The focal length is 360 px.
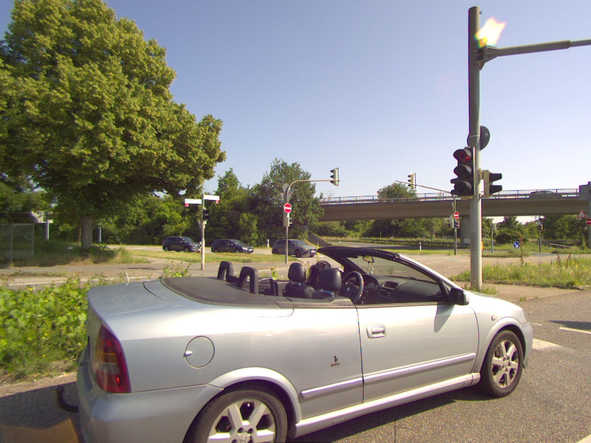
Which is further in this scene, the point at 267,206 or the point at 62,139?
the point at 267,206

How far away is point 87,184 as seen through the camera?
2093 centimetres

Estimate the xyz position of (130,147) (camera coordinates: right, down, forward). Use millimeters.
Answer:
(-8031, -3445, 17754)

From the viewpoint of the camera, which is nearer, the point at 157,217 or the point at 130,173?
the point at 130,173

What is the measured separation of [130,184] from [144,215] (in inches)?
1510

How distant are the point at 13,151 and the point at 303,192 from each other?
117ft

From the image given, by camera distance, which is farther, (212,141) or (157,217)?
(157,217)

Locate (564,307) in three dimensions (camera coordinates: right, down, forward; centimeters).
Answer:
(511, 158, 687)

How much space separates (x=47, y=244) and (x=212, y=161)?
12.8 m

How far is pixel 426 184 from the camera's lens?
30.4 meters

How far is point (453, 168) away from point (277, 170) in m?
42.5

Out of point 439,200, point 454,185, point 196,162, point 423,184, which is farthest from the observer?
point 439,200

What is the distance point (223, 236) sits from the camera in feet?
163

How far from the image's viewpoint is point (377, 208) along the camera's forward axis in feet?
188

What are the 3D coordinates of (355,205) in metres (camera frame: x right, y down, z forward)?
(9.23, -2.46, 56.43)

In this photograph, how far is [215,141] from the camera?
21.4 m

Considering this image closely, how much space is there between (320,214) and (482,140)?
166 ft

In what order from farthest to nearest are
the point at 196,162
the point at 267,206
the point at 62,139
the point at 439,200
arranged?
1. the point at 439,200
2. the point at 267,206
3. the point at 196,162
4. the point at 62,139

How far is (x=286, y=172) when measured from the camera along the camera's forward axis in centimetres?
4813

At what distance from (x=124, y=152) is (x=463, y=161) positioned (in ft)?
49.9

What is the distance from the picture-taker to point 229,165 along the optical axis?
182 ft

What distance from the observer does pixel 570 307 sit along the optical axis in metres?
6.91

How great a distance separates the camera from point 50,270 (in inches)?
590
